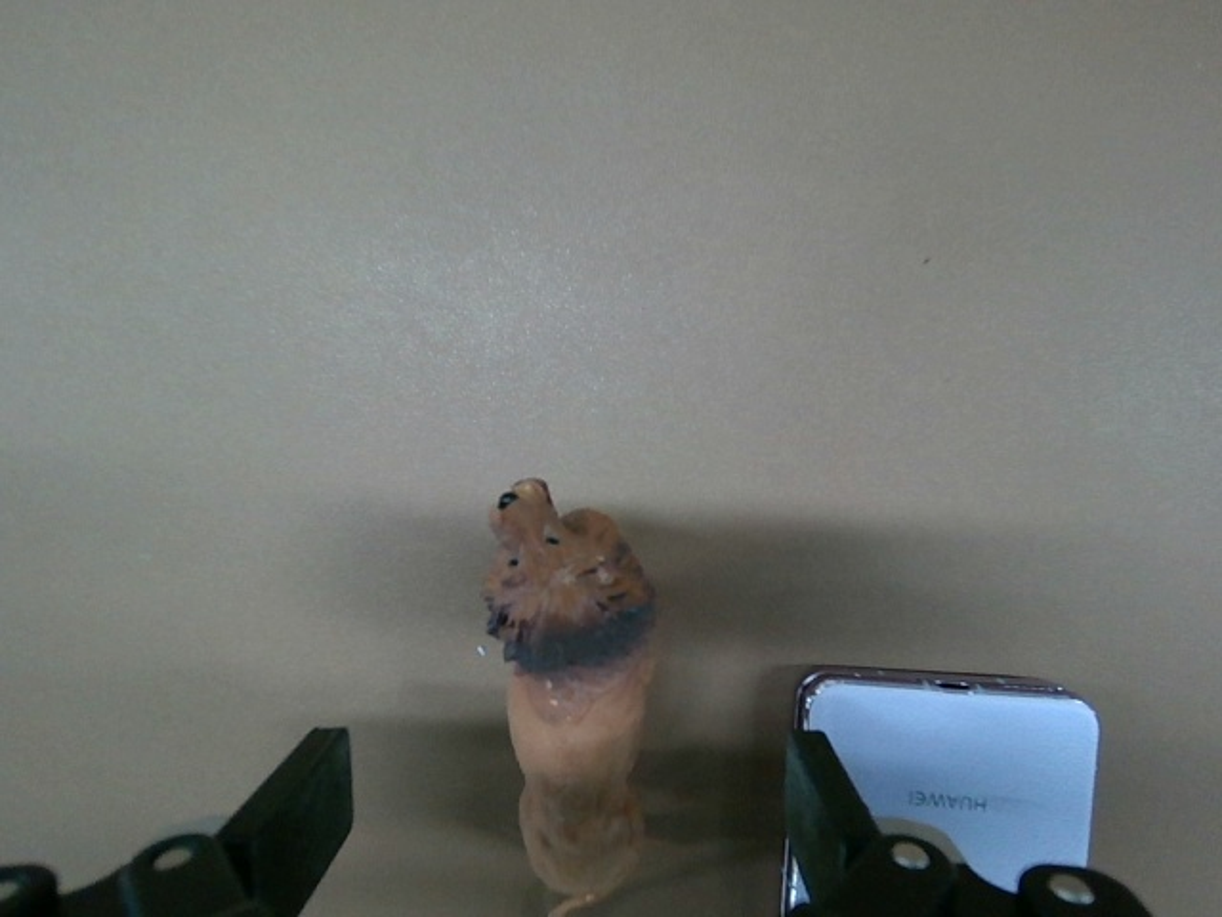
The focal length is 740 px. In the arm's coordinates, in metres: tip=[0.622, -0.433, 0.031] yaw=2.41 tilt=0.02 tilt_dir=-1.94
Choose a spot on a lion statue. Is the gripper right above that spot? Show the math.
Lion statue: at (573, 698)
Going straight down, the gripper lands at: (570, 746)
Offset right in the image ≈ 0.002 m
Offset up in the image ≈ 0.018 m
Image right, in the arm's axes = (cos(yaw), sin(yaw)) = (cos(2.41), sin(2.41)) = (-0.744, 0.668)
Image up, in the arm's axes = (-sin(yaw), cos(yaw)) = (-0.668, -0.744)
Move = offset right × image right + offset up × image up = 0.002 × (-0.744, 0.668) + 0.018 × (-0.668, -0.744) = (-0.014, -0.012) m
Target = tip + move = (0.622, -0.433) + (-0.014, -0.012) = (0.608, -0.445) m
Length of the move = √((-0.014)² + (-0.012)²) = 0.018 m
Lined up (within 0.02 m)? 0.018 < 0.02, so yes
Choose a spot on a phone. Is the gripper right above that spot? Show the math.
Phone: at (967, 776)
Going straight down, the gripper lands at: (570, 746)
Offset right in the image ≈ 0.099 m
Offset up in the image ≈ -0.021 m
Image right, in the arm's axes = (cos(yaw), sin(yaw)) = (cos(2.41), sin(2.41)) = (-0.744, 0.668)
Image up, in the arm's axes = (-sin(yaw), cos(yaw)) = (-0.668, -0.744)
Move = offset right × image right + offset up × image up = 0.099 × (-0.744, 0.668) + (-0.021) × (-0.668, -0.744) = (-0.060, 0.082) m
Target = tip + move = (0.622, -0.433) + (-0.060, 0.082) = (0.562, -0.351) m
Length of the move = √((-0.060)² + 0.082²) = 0.102 m
Lined up (within 0.02 m)? 0.102 ≥ 0.02, so no
